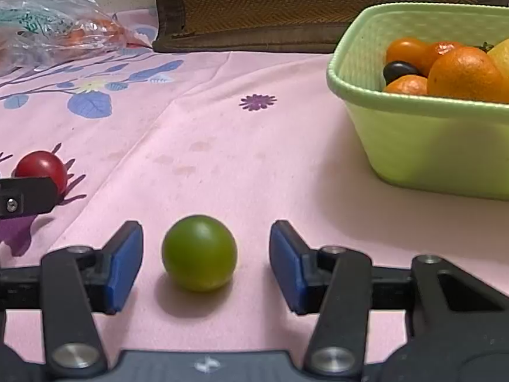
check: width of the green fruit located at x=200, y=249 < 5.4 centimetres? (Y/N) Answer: Y.
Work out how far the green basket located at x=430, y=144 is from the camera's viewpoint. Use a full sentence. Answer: The distance between the lens and the green basket located at x=430, y=144 is 16 centimetres.
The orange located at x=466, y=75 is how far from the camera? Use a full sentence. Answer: The orange located at x=466, y=75 is at a depth of 16 centimetres.
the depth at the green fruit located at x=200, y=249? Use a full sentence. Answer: Judging by eye, the green fruit located at x=200, y=249 is 15 centimetres from the camera.
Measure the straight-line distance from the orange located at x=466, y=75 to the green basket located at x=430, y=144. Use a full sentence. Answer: distance from the orange located at x=466, y=75 to the green basket located at x=430, y=144 is roughly 3 centimetres
